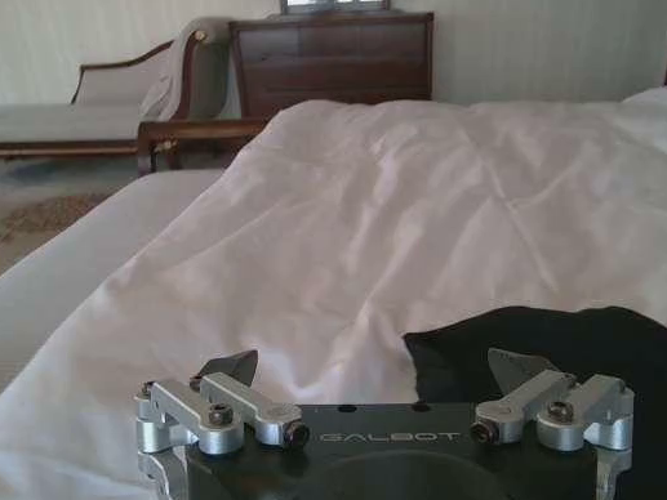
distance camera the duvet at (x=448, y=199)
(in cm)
73.9
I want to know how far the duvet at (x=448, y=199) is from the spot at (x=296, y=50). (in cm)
244.2
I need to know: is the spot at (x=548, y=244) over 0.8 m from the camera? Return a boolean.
false
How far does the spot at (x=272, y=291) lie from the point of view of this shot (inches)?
20.7
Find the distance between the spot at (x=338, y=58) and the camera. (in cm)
289.5
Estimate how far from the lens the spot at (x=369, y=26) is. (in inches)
110.7
